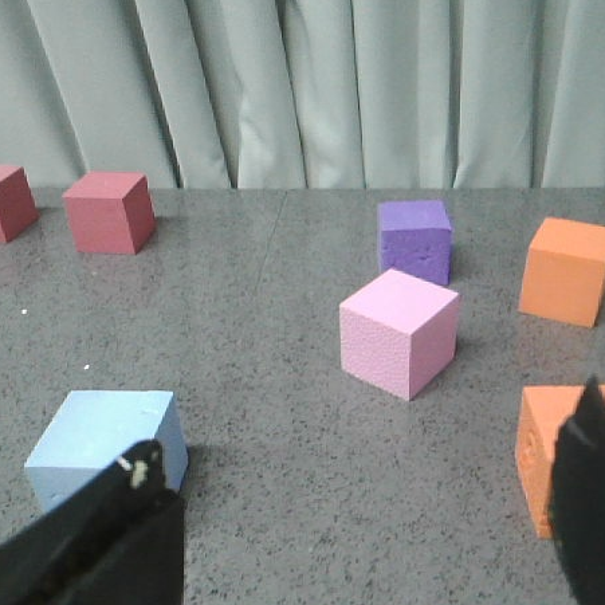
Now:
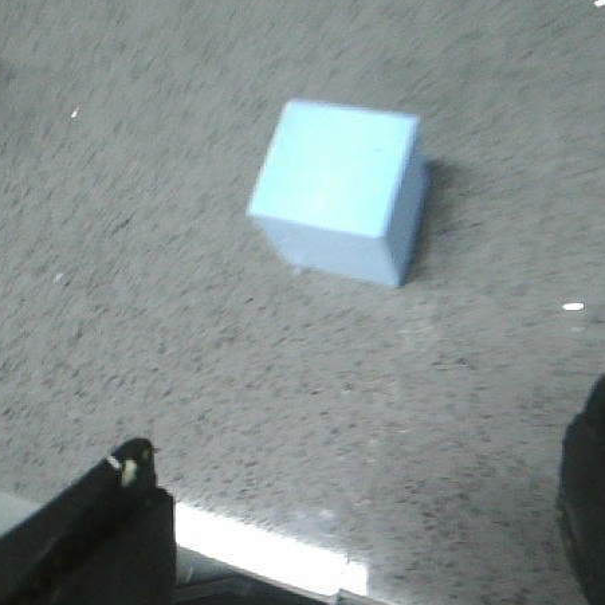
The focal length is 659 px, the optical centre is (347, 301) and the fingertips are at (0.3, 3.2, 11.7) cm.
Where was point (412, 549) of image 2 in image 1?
out of view
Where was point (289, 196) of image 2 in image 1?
[60, 451]
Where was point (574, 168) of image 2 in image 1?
[303, 439]
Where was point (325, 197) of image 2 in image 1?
[91, 447]
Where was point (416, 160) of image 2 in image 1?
[174, 422]
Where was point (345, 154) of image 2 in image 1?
[115, 418]
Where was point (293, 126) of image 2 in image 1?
[72, 405]
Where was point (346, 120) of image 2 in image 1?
[119, 397]
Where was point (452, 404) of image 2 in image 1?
out of view
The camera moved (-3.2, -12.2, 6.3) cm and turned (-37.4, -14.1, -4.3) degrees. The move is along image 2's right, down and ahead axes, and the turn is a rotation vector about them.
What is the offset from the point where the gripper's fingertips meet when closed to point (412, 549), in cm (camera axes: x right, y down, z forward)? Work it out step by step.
Match in image 1: out of view, so can't triangulate
Estimated depth ~ 28.1 cm
Right of the camera = (x - centre x) * depth / focal length = (412 - 347) * 28.1 / 659 = 2.8 cm
Down from the camera = (y - centre y) * depth / focal length = (549 - 301) * 28.1 / 659 = 10.6 cm
Offset = (right, down, depth) - fingertips = (2.8, 10.6, 28.1) - (0.3, 3.2, 11.7) = (2.5, 7.4, 16.4) cm
Between the fingers? no
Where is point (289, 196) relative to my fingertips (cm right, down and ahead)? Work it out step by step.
Match in image 1: (60, 451)
Lens distortion: small
With the camera's turn undone = (60, 451) rotated by (37.4, 14.1, 4.3) degrees = (234, -14)
Shift in y = -14 - 196 = -210 px
Pixels from centre = -14 - 301 = -315 px
Depth = (focal length * move down - pixels from centre * move ahead) / shift = (659 * (-12.2) - (-315) * 6.3) / (-210) = (-8039.8 - (-1984.5)) / (-210) = -6055.3 / (-210) = 28.8 cm
Right of the camera = (x - centre x) * depth / focal length = (289 - 347) * 28.8 / 659 = -2.5 cm
Down from the camera = (y - centre y) * depth / focal length = (196 - 301) * 28.8 / 659 = -4.6 cm
Offset = (right, down, depth) - fingertips = (-2.5, -4.6, 28.8) - (0.3, 3.2, 11.7) = (-2.8, -7.8, 17.1) cm
Between the fingers? no
